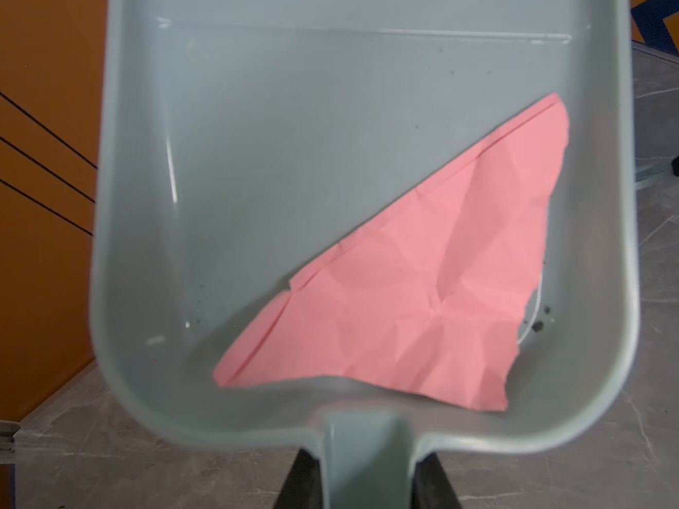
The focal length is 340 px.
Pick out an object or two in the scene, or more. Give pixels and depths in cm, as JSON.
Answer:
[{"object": "dustpan", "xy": [259, 125], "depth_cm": 10.4}, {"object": "pink scrap", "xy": [418, 286], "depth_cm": 10.0}]

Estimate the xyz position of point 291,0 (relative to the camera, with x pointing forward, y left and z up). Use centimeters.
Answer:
(10.0, 1.4, 7.0)

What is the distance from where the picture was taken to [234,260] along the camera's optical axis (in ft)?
0.345

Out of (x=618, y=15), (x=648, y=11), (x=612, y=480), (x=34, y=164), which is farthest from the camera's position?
(x=648, y=11)

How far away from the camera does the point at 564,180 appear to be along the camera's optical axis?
3.86 inches

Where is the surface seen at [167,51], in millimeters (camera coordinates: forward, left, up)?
(103, 50, 56)

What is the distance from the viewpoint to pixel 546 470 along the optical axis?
13.00 inches

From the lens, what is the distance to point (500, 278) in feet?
0.323

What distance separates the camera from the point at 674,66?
0.467m

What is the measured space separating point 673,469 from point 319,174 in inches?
16.49

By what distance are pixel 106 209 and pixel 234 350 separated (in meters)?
0.047

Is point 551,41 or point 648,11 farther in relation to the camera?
point 648,11

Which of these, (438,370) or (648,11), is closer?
(438,370)

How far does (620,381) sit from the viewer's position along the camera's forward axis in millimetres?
72

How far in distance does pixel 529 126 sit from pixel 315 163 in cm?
6.5

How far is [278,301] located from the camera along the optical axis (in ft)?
0.335

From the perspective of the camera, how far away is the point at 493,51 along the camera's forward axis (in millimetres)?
99

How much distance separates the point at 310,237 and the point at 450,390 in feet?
0.185
